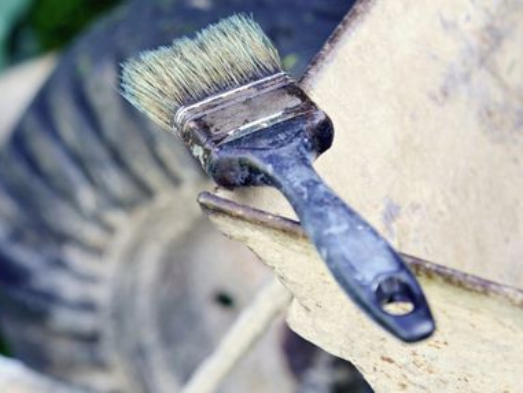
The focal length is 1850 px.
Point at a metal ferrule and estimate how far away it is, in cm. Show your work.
Location: (239, 113)
Edges: (179, 136), (301, 90)
Size in pixels = sqrt((301 - 179)**2 + (136 - 90)**2) = 130 px
Actual size ~ 6.3 cm
Depth = focal length * actual size / size in pixels = 1850 * 6.3 / 130 = 89.7 cm
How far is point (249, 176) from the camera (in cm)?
85.4
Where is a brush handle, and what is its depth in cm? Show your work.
Location: (352, 248)
Edges: (271, 151), (424, 337)
Size in pixels = sqrt((424 - 271)**2 + (337 - 151)**2) = 241 px
Actual size ~ 10.3 cm
Depth = focal length * actual size / size in pixels = 1850 * 10.3 / 241 = 79.1 cm
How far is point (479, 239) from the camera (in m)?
1.030
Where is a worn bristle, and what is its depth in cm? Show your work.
Location: (198, 68)
Edges: (122, 95), (269, 40)
Size in pixels = sqrt((269 - 122)**2 + (95 - 40)**2) = 157 px
Actual size ~ 7.9 cm
Depth = focal length * actual size / size in pixels = 1850 * 7.9 / 157 = 93.1 cm
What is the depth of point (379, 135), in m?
0.950
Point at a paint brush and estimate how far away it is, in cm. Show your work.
Location: (273, 153)
Edges: (175, 43), (430, 331)
Size in pixels = sqrt((430 - 175)**2 + (331 - 43)**2) = 385 px
Actual size ~ 18.1 cm
Depth = focal length * actual size / size in pixels = 1850 * 18.1 / 385 = 87.0 cm
